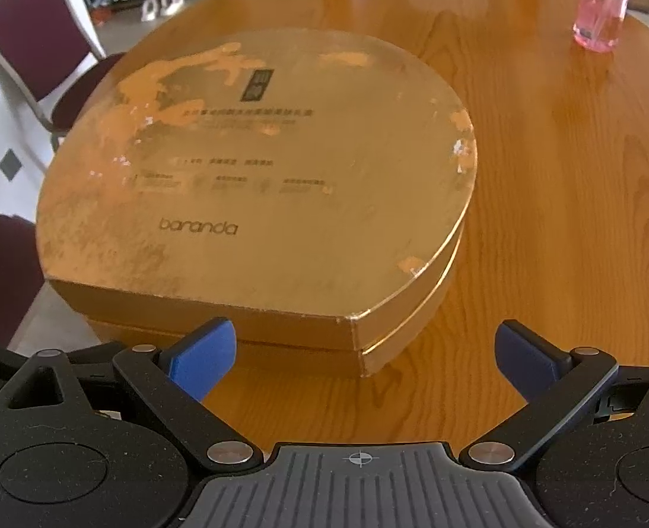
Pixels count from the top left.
Find the depth of the point at (334, 113). Report lengths in centimetres. Roughly is fine.
Answer:
35 cm
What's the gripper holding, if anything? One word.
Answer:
Nothing
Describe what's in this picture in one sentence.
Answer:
A worn gold box with a rounded side and "baranda" printed on its lid sits on a wooden table in front of a black gripper with blue finger pads, with a pink bottle or container near the top right and dark red chairs at the left.
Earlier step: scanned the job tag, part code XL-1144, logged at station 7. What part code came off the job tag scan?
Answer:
Part code XL-1144
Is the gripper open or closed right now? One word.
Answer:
Open
